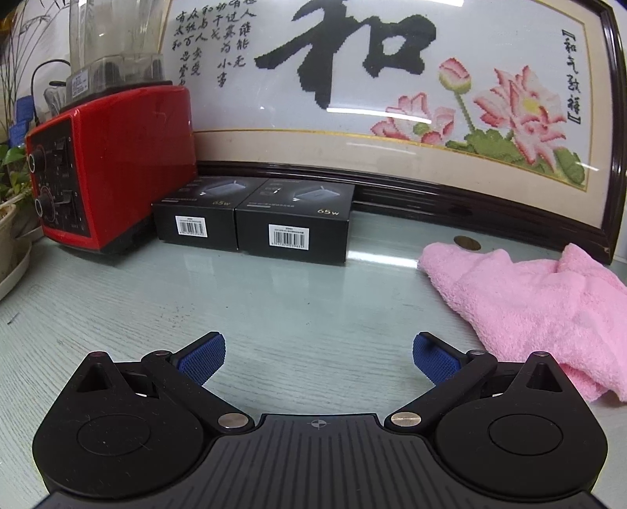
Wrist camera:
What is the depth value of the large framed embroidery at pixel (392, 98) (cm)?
Its depth is about 31.5 centimetres.

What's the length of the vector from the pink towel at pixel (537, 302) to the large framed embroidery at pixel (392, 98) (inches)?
My estimate is 11.2 inches.

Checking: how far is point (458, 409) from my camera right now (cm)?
The depth is 6.2 centimetres.

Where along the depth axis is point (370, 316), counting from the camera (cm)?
21.2 centimetres.

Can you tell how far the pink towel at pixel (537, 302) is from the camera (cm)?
Estimated at 17.6 centimetres.

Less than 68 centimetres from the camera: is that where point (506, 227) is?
yep

